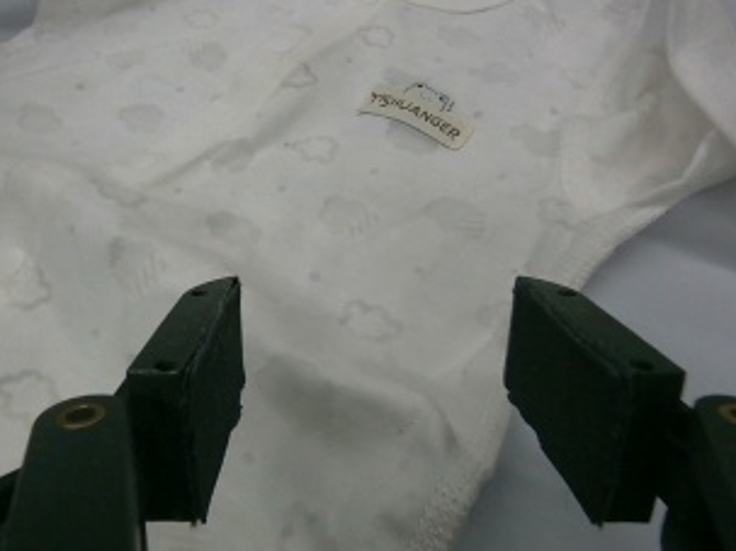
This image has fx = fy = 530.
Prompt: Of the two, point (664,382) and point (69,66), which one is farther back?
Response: point (69,66)

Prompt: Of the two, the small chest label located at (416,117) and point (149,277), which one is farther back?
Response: small chest label located at (416,117)

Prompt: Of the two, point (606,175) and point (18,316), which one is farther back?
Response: point (606,175)

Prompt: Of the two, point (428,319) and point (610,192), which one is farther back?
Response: point (610,192)

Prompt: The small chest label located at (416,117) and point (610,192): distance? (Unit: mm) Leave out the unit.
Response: 69

